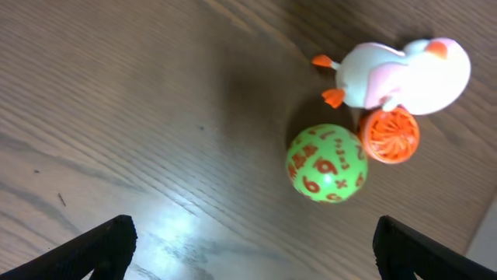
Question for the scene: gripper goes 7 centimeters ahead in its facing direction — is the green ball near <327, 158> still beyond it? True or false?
true
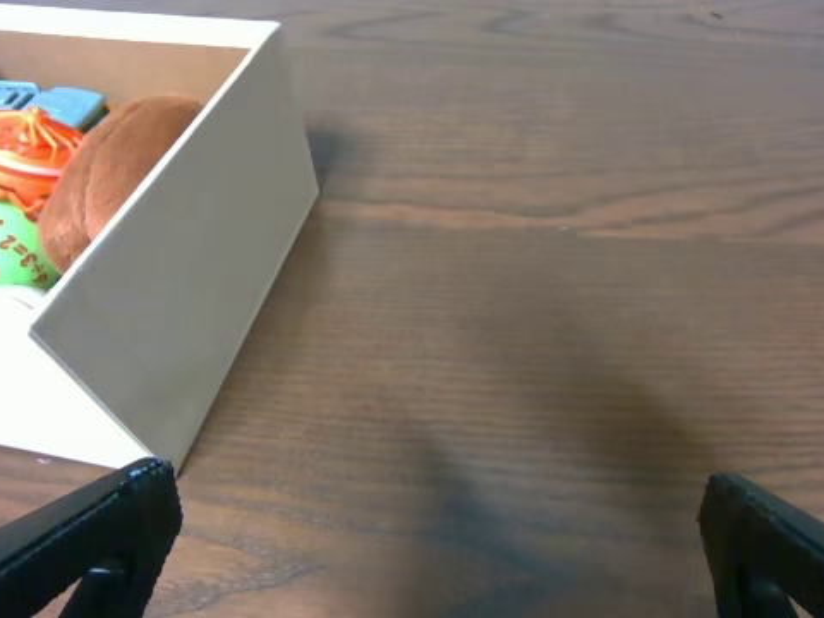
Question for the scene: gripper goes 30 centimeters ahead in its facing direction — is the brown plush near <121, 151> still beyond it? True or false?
false
